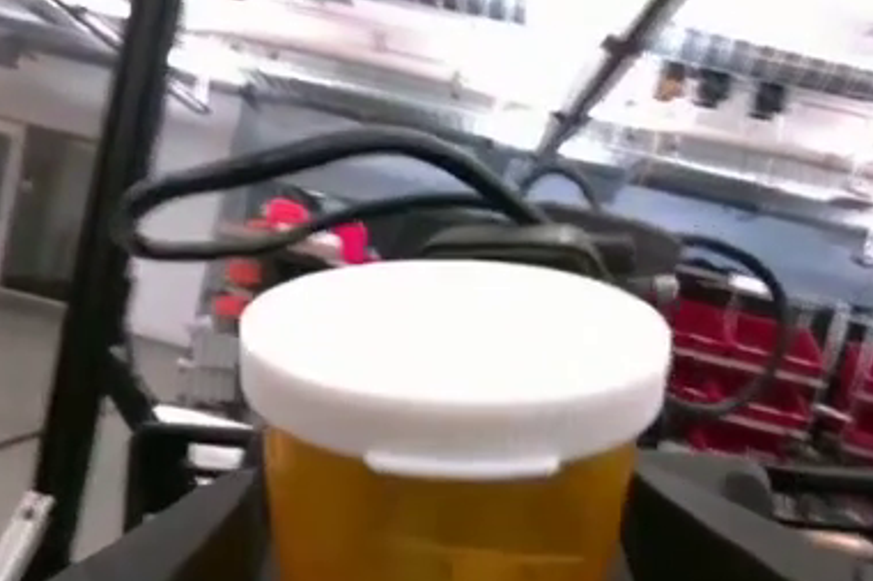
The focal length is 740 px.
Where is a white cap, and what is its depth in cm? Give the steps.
Pixel: (446, 368)
Edge pixels: (242, 369), (667, 369)
Size in pixels = 667 - 242 = 425 px
Actual size: about 4.5 cm
Distance = focal length * actual size / size in pixels = 740 * 4.5 / 425 = 7.8 cm
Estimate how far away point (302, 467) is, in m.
0.077
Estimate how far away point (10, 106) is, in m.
4.866
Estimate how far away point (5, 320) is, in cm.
520.7
